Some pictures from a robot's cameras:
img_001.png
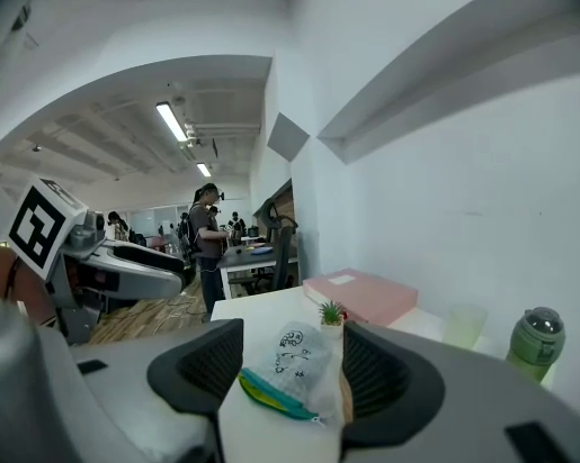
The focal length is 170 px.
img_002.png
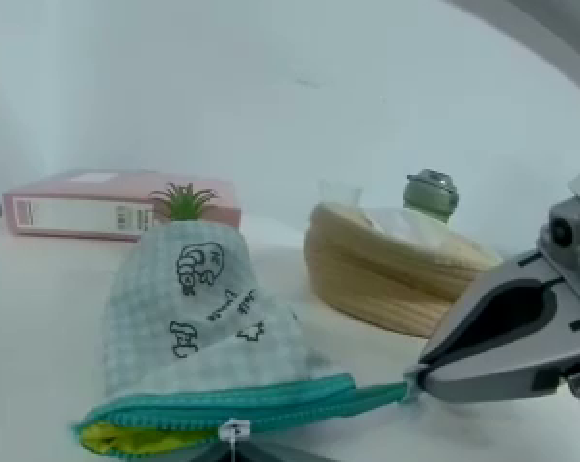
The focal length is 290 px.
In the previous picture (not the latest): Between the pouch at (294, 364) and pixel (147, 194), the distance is 6.15 m.
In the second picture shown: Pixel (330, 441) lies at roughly 0.13 m from the camera.
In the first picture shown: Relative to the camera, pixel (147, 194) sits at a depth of 4.34 m.
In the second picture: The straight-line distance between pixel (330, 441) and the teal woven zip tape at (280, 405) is 0.05 m.
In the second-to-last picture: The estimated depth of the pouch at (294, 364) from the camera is 0.24 m.
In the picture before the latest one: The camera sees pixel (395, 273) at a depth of 0.59 m.
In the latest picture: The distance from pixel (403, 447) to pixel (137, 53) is 0.77 m.
